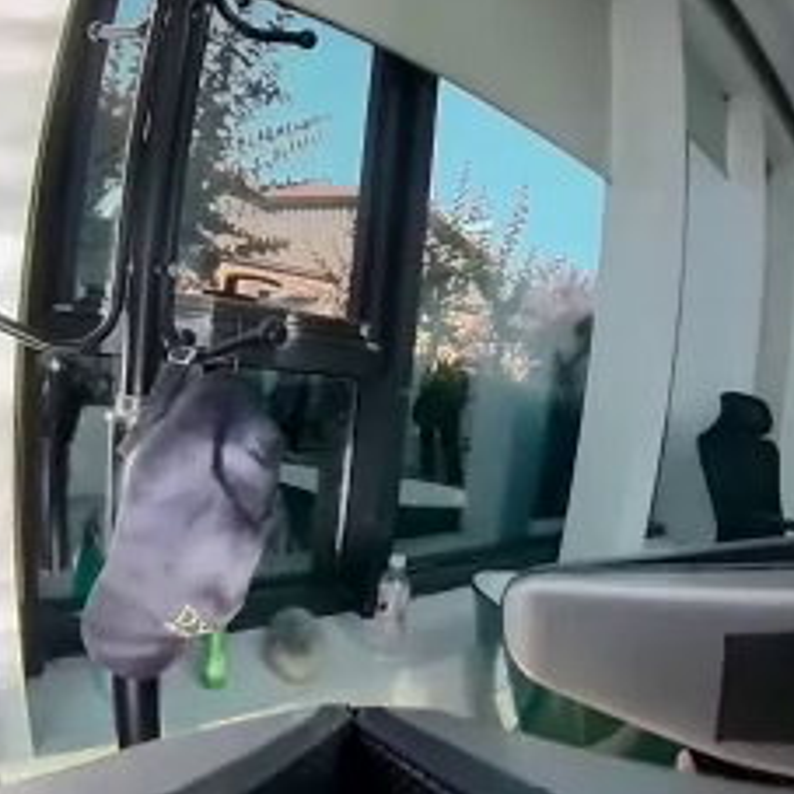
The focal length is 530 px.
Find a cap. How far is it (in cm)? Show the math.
Pixel: (183, 536)
Edge pixels: (117, 510), (262, 546)
Apparent size = √((262 - 117)² + (546 - 510)²) = 149 px
True size ≈ 10.9 cm
Distance = focal length × true size / apparent size = 530 × 10.9 / 149 = 38.8 cm
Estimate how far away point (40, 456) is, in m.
0.907
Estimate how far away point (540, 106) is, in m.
1.232
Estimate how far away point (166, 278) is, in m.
0.406
